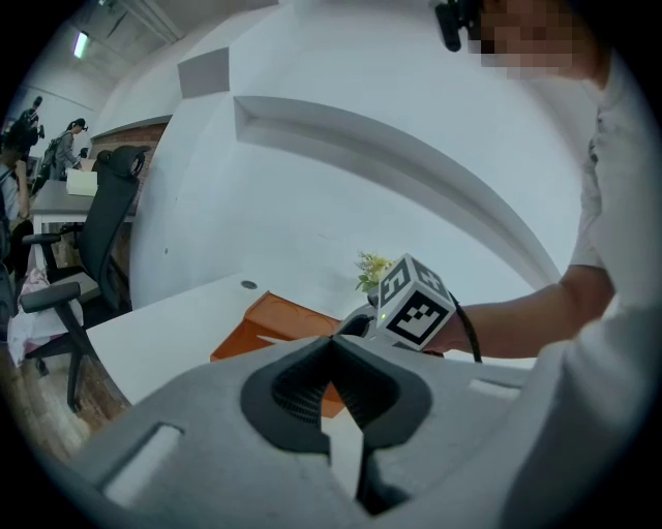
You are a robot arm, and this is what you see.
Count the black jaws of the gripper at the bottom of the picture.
The gripper has two black jaws.
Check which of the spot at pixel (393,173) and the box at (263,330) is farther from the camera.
I think the spot at pixel (393,173).
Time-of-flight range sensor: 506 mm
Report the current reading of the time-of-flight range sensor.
506 mm
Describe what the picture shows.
A fisheye view past a gripper's black jaws shows a person in a light top at a white table with an orange container, a marker-covered cube near their wrist and yellow flowers, while an office chair and other people appear in the background at left.
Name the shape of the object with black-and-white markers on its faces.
It is roughly a cube.
